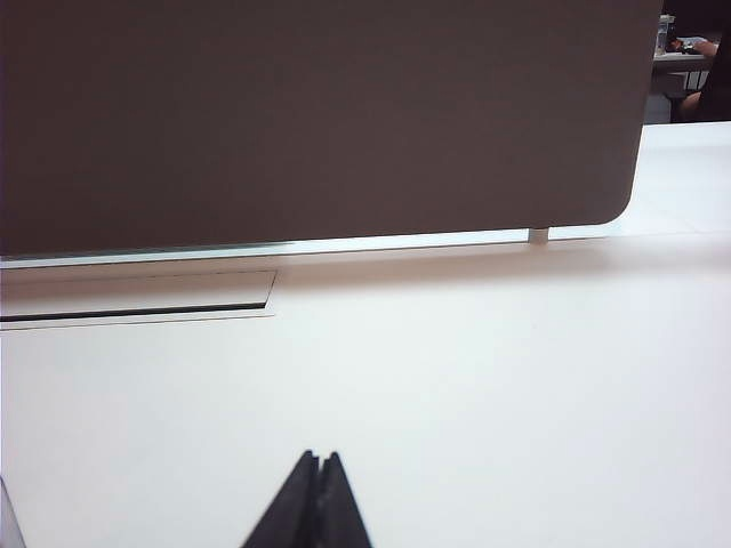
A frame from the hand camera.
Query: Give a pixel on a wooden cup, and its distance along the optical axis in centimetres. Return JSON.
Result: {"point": null, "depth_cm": null}
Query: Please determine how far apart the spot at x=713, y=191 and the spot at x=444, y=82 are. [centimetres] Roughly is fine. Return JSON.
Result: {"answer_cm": 56}
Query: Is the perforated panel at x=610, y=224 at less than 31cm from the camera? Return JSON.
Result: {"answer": null}
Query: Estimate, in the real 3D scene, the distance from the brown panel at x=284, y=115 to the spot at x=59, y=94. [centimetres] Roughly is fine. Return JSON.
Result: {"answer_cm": 23}
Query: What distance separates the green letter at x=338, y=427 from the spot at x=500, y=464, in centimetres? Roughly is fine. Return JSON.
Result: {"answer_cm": null}
